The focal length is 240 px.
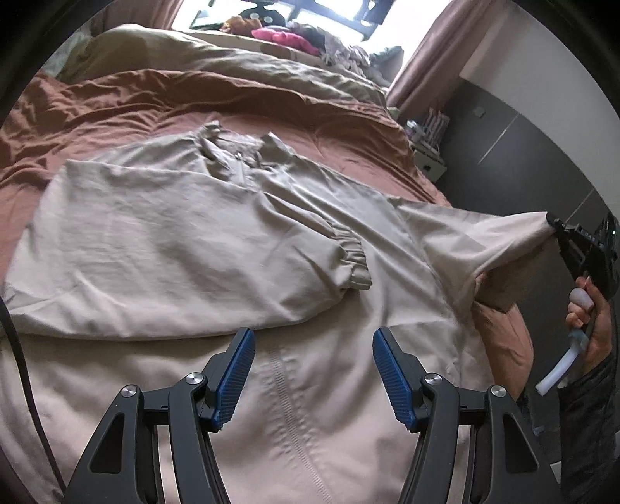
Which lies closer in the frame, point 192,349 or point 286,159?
point 192,349

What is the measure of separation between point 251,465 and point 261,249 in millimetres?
214

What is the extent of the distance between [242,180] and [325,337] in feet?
0.832

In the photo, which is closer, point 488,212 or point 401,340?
point 401,340

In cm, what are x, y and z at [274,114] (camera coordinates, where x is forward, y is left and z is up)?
(52.8, 9.7, 40.8)

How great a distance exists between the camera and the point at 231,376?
0.078m

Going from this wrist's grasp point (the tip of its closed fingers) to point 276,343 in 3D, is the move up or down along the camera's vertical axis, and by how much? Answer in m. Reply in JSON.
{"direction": "down", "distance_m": 0.033}

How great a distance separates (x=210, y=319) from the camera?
18.9cm

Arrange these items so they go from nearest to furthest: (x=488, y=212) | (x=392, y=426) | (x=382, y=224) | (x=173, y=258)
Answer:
(x=392, y=426), (x=173, y=258), (x=382, y=224), (x=488, y=212)

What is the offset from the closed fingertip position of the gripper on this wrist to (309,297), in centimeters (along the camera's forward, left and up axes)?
(10.3, 0.2, 0.7)

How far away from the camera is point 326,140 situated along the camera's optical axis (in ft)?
1.868

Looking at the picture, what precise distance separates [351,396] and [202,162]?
0.360 meters

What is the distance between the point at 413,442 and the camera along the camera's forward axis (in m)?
0.160

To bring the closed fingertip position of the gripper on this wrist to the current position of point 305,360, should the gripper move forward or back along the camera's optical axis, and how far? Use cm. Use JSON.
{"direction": "forward", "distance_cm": 7.6}

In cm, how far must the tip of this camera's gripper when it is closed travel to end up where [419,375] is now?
6.8

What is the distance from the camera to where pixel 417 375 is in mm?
76

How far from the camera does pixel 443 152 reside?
138.0 centimetres

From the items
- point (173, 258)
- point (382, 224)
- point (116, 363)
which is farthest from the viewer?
point (382, 224)

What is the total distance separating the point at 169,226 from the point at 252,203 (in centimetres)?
11.7

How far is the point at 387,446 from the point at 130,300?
25.9cm

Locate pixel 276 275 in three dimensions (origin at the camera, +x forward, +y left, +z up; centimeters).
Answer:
(24.0, 3.5, -0.6)

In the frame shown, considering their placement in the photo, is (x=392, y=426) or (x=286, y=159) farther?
(x=286, y=159)

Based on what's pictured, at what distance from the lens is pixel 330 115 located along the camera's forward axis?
1.932 feet

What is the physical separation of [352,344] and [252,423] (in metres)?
0.125

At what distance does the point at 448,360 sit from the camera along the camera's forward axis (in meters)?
0.264

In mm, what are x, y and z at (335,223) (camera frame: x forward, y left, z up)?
(341, -36, 66)

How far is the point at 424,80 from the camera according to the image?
1032 mm
